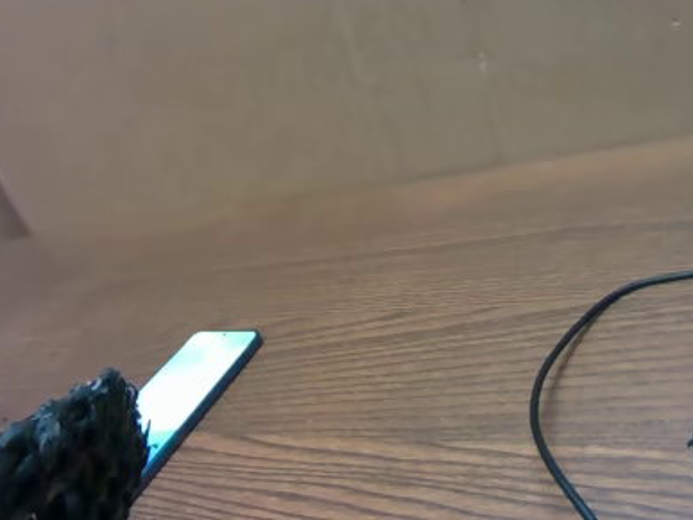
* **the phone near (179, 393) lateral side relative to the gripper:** left
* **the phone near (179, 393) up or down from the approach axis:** down
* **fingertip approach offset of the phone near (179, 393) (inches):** 10.1
